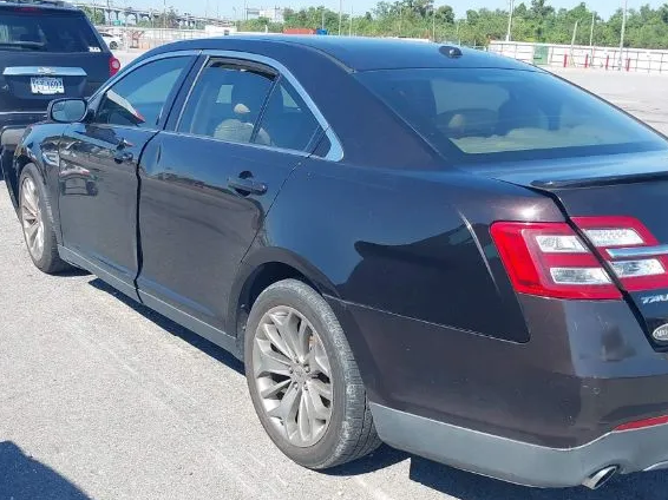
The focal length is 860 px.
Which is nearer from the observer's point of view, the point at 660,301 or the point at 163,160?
the point at 660,301

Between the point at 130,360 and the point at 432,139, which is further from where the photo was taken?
the point at 130,360

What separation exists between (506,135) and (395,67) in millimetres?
645

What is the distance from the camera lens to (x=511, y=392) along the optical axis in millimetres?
2707

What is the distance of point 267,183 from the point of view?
3655mm

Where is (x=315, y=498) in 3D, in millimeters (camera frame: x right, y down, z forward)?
(-72, 977, 3345)

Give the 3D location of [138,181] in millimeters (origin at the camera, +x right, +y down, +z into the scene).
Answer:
(-1031, -363, 4600)

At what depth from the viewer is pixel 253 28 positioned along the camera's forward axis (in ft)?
221

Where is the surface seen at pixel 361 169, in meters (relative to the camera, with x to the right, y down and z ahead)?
(0.11, -0.30, 3.25)

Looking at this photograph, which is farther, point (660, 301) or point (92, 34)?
point (92, 34)

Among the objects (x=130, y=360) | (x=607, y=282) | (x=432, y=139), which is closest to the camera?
(x=607, y=282)

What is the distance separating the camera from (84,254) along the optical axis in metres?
5.46

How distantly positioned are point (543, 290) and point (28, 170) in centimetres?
463

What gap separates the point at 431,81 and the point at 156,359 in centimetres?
221

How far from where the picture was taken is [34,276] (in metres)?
6.36

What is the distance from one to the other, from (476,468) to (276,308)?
1.12m

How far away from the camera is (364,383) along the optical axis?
3.20 metres

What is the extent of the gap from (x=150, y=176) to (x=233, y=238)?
2.93 feet

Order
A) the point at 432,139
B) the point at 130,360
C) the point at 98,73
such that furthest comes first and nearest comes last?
the point at 98,73, the point at 130,360, the point at 432,139

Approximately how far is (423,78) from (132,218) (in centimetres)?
185

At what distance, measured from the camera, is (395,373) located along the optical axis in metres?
3.03

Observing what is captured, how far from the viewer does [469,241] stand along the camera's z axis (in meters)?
2.76

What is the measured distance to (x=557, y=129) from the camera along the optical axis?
3.61 meters
